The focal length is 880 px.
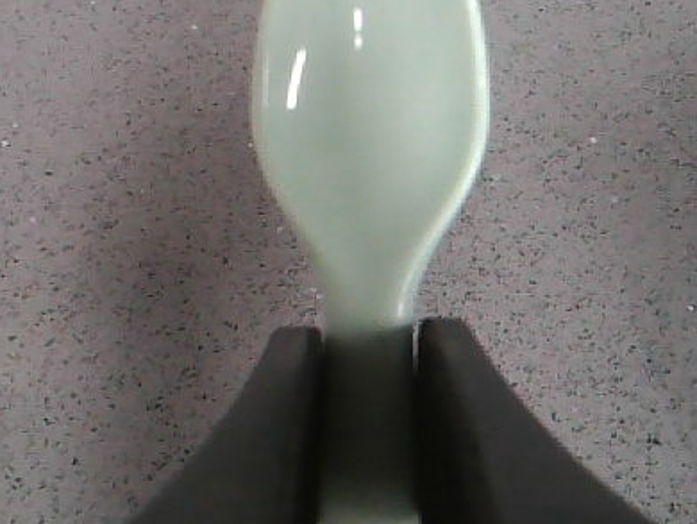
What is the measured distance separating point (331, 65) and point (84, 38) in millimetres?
369

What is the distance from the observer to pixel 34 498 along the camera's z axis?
381 millimetres

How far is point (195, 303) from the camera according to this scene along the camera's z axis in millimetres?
408

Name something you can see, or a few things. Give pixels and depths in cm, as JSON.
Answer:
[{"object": "mint-green spoon", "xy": [369, 92], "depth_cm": 12.7}]

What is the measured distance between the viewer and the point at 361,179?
125 mm

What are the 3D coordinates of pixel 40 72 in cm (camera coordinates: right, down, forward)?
(-15.8, -9.7, 45.2)

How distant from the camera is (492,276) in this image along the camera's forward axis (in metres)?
0.41

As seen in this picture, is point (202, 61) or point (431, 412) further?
point (202, 61)

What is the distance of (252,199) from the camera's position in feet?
1.40

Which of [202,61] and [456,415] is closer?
[456,415]

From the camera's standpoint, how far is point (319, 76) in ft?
0.42

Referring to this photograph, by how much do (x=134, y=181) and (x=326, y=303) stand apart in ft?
1.07

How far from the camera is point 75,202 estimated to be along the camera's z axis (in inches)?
16.78

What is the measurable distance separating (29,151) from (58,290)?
0.248ft

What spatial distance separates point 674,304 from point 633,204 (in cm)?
5.1

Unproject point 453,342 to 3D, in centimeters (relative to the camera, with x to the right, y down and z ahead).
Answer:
(1.3, 1.0, 11.0)

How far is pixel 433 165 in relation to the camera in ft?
0.41

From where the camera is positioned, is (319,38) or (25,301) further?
(25,301)
